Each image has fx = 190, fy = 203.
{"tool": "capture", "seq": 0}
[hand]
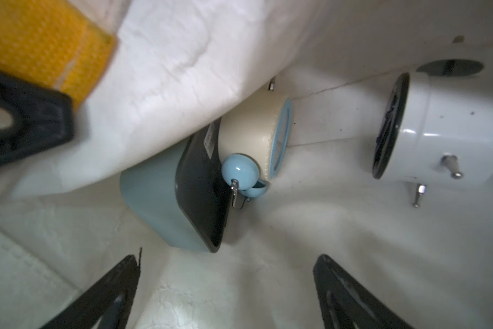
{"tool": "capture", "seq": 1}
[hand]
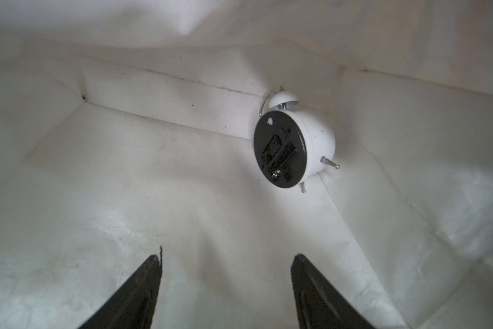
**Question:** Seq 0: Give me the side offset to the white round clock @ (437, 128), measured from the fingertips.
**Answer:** 12.8 cm right.

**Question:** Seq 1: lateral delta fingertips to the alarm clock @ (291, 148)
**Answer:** 6.1 cm right.

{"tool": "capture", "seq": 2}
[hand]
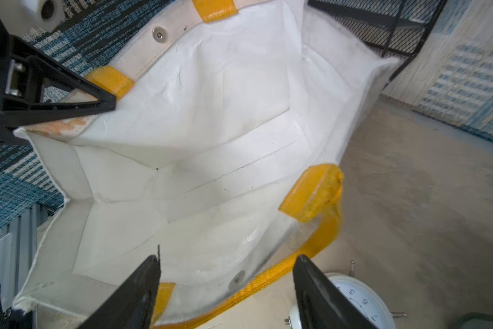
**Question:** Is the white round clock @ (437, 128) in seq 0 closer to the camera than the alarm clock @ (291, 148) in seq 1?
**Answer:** Yes.

